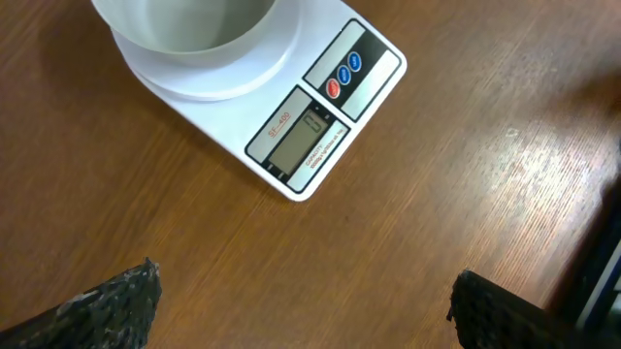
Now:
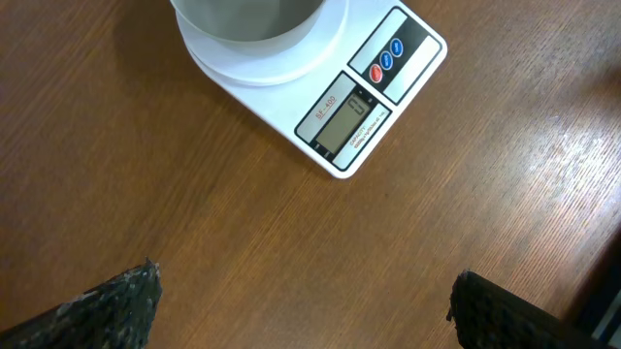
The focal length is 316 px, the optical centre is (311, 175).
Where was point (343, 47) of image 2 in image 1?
[297, 59]
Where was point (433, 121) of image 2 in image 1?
[394, 139]
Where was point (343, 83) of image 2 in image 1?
[297, 99]
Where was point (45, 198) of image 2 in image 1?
out of view
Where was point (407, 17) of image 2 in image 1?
[365, 31]
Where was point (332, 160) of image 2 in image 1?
[286, 181]
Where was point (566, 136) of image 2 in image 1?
[525, 154]
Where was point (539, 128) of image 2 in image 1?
[499, 146]
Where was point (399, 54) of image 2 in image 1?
[357, 69]
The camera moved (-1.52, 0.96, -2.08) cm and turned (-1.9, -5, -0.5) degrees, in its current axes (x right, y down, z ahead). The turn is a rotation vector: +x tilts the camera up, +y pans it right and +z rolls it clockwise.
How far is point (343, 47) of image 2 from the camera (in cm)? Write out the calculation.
Match in image 1: (297, 59)
Lens distortion: small
With the camera's turn undone = (297, 59) rotated by (1.9, 5, 0.5) degrees = (326, 47)
Parallax in x = 326 − 343 = -17 px
Pixels from centre = 326 − 311 = 15 px
Depth = (focal length × move right − pixels from centre × move ahead) ÷ parallax = (316 × (-1.52) − 15 × (-2.08)) ÷ (-17) = (-480.32 − (-31.2)) ÷ (-17) = -449.12 ÷ (-17) = 26.4 cm
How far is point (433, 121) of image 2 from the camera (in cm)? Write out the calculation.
Match in image 1: (394, 139)
Lens distortion: small
With the camera's turn undone = (394, 139) rotated by (1.9, 5, 0.5) degrees = (425, 128)
Parallax in x = 425 − 433 = -8 px, too small to triangulate
Estimated depth ≈ 28.3 cm
